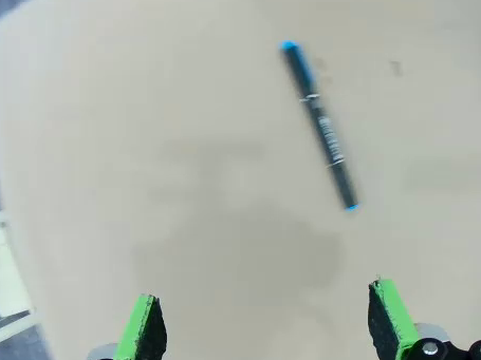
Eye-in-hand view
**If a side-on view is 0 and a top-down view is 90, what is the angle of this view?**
81 deg.

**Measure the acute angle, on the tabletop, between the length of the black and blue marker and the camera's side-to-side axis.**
69 deg.

